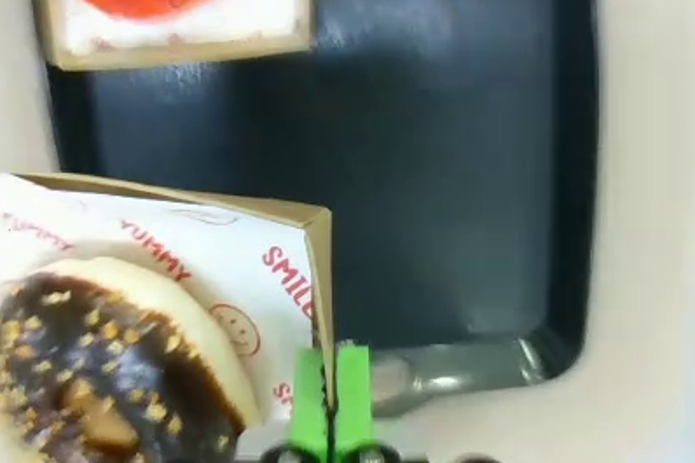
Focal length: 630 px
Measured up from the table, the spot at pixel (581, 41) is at 0.023 m.
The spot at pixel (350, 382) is 0.221 m above the table.
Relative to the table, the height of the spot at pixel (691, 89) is 0.000 m.
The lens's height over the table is 0.335 m.
